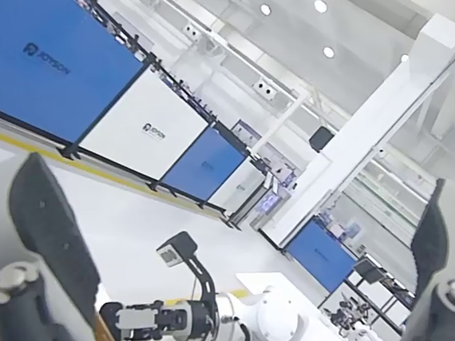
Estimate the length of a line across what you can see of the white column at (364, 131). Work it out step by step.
Real size ≈ 78.2 cm
Edges: (349, 119), (381, 145)
Size in pixels = √((381 - 349)² + (145 - 119)²) = 41 px
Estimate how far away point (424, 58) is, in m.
6.823
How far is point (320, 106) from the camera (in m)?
8.190
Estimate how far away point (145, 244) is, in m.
3.154
